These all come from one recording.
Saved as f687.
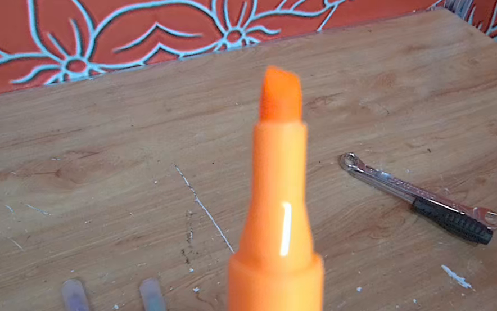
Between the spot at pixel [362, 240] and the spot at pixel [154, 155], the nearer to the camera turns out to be the spot at pixel [362, 240].
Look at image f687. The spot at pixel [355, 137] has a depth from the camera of 0.453 metres.
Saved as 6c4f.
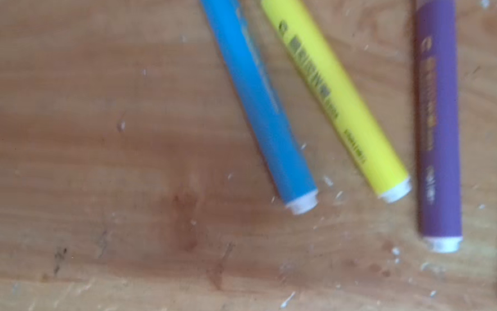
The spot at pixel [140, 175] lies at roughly 0.172 metres from the camera.
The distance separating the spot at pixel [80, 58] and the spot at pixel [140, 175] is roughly 0.056 metres.
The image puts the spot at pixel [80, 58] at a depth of 0.180 metres.
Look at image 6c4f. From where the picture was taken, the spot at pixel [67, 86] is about 0.179 metres away.
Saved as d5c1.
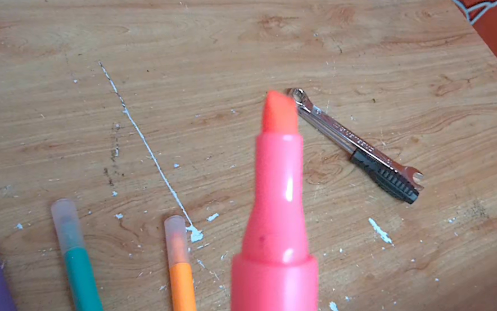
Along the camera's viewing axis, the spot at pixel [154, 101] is 0.354 metres out.
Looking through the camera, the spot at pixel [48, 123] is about 0.311 metres away.
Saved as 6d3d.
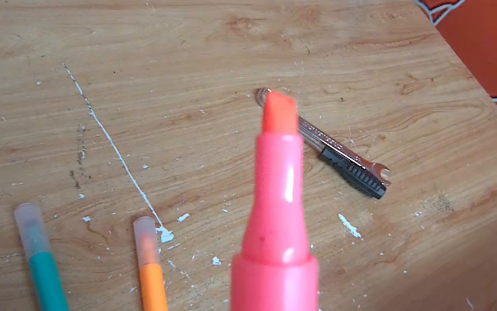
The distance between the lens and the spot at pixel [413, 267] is 0.353 metres.
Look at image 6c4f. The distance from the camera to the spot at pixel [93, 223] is 0.171 metres.
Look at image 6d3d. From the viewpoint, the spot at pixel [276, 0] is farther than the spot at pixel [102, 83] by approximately 0.168 metres.
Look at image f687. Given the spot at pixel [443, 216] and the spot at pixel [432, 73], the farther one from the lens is the spot at pixel [432, 73].
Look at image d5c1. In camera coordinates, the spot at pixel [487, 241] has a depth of 0.380 metres.
